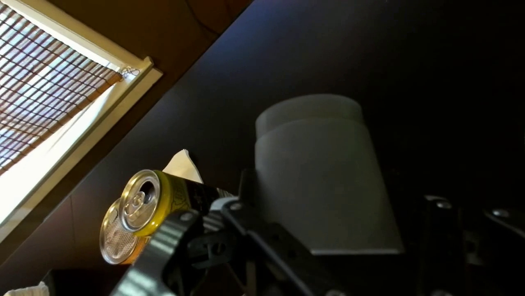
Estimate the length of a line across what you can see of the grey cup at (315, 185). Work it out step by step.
Physical size: about 6.1 cm
Edge pixels: (257, 203), (379, 166)
Size in pixels = sqrt((379 - 257)^2 + (203 - 166)^2) = 127 px
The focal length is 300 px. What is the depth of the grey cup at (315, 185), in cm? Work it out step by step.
Depth = focal length * physical size / size in pixels = 300 * 6.1 / 127 = 14.4 cm
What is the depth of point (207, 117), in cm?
46.4
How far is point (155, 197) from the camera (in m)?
0.249
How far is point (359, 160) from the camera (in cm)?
13.9
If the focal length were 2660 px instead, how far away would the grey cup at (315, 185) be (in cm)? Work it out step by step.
Depth = focal length * physical size / size in pixels = 2660 * 6.1 / 127 = 127.8 cm
